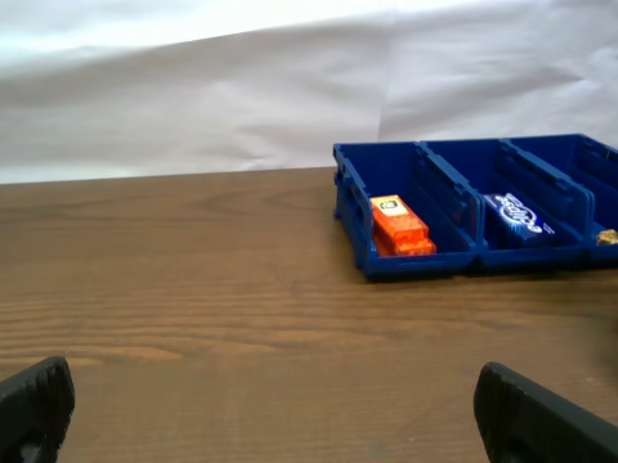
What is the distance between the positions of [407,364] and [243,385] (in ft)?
0.40

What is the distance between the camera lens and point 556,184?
0.42 m

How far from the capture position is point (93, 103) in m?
0.54

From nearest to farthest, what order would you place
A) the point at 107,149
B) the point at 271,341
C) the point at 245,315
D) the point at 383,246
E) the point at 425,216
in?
1. the point at 271,341
2. the point at 245,315
3. the point at 383,246
4. the point at 425,216
5. the point at 107,149

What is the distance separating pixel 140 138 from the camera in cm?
56.9

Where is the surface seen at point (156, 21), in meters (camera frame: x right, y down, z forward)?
(-0.189, -0.261, 0.499)

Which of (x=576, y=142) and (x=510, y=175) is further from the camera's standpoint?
(x=576, y=142)

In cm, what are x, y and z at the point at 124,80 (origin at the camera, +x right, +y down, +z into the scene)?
(-24.3, -20.0, 52.6)

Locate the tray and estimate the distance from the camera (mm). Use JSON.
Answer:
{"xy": [353, 214], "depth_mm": 418}

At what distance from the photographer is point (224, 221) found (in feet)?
1.61

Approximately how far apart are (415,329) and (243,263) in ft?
0.57

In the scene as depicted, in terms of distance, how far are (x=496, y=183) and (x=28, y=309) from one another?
1.677 feet

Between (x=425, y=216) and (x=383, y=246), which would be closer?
(x=383, y=246)

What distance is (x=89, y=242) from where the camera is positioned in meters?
0.44

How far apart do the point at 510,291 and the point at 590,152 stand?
223mm

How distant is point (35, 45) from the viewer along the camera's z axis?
49.0 cm

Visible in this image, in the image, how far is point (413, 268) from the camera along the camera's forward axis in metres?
0.39

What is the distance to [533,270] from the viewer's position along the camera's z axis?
0.42 metres
